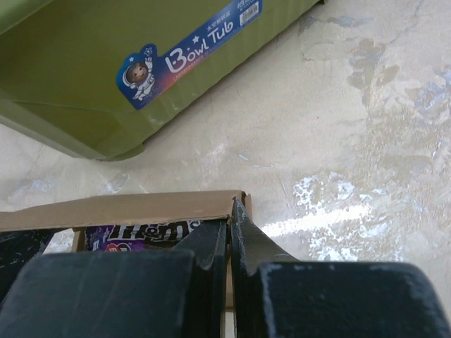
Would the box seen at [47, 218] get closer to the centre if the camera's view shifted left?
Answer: Yes.
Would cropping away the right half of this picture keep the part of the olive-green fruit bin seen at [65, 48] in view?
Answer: Yes.
